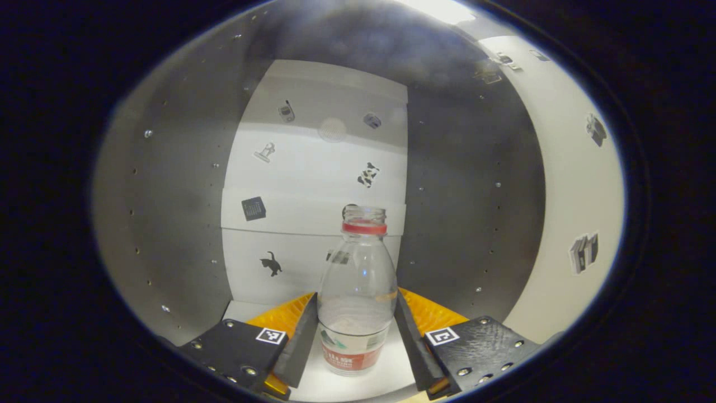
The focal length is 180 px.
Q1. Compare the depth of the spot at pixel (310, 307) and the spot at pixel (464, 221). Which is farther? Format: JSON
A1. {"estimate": "spot at pixel (464, 221)"}

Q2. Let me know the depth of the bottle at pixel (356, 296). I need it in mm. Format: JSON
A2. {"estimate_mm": 104}

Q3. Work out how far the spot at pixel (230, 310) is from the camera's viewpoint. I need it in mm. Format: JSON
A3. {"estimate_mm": 208}

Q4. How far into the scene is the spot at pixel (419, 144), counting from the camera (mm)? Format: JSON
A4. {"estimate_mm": 351}

